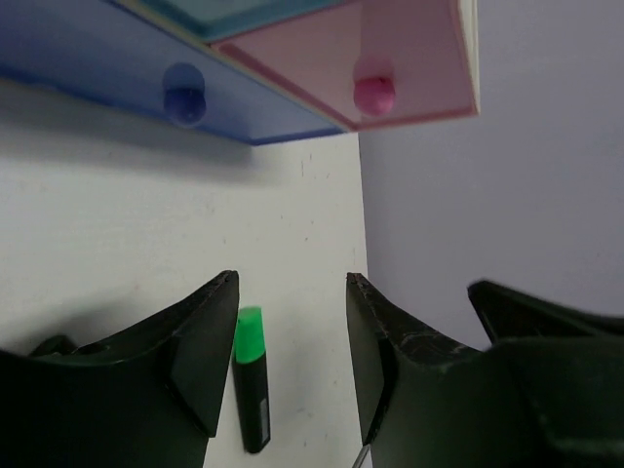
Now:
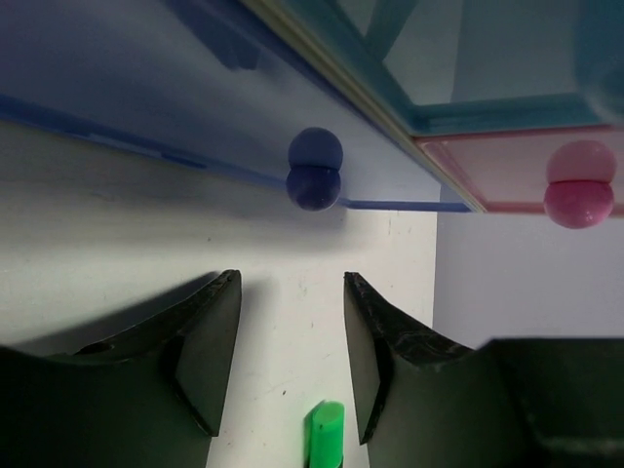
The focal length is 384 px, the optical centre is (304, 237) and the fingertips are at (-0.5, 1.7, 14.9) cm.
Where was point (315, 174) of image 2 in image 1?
[185, 96]
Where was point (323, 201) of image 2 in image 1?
[192, 116]
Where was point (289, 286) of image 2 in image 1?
[194, 205]
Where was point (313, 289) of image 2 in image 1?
[222, 210]
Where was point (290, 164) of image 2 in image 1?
[165, 90]
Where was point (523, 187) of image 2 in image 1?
[340, 89]
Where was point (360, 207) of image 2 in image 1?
[261, 143]
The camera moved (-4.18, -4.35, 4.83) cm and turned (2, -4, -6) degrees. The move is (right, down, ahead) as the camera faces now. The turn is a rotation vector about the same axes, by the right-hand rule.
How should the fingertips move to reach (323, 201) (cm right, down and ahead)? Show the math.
In image 1: (192, 116)
Lens distortion: small
Without the rotation = (192, 116) rotated by (-2, 4, 6) degrees = (234, 123)
Parallax in x = 234 - 323 = -89 px
Pixels from centre = 234 - 304 = -70 px
Depth = (focal length × move right - pixels from centre × move ahead) / parallax = (384 × (-4.18) - (-70) × 4.83) / (-89) = (-1605.12 - (-338.1)) / (-89) = -1267.02 / (-89) = 14.2 cm
Right of the camera = (x - centre x) × depth / focal length = (323 - 304) × 14.2 / 384 = 0.7 cm
Down from the camera = (y - centre y) × depth / focal length = (201 - 237) × 14.2 / 384 = -1.3 cm
Offset = (right, down, depth) - fingertips = (0.7, -1.3, 14.2) - (-0.5, 1.7, 14.9) = (1.2, -3.0, -0.7) cm
Would closing now pinch that exact spot? no
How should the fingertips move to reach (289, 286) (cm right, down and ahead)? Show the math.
In image 1: (194, 205)
Lens distortion: small
Without the rotation = (194, 205) rotated by (-2, 4, 6) degrees = (226, 209)
Parallax in y = 209 - 286 = -77 px
Pixels from centre = 209 - 237 = -28 px
Depth = (focal length × move down - pixels from centre × move ahead) / parallax = (384 × (-4.35) - (-28) × 4.83) / (-77) = (-1670.4 - (-135.24)) / (-77) = -1535.16 / (-77) = 19.9 cm
Right of the camera = (x - centre x) × depth / focal length = (289 - 304) × 19.9 / 384 = -0.8 cm
Down from the camera = (y - centre y) × depth / focal length = (286 - 237) × 19.9 / 384 = 2.5 cm
Offset = (right, down, depth) - fingertips = (-0.8, 2.5, 19.9) - (-0.5, 1.7, 14.9) = (-0.3, 0.8, 5.0) cm
Would closing now pinch that exact spot? no
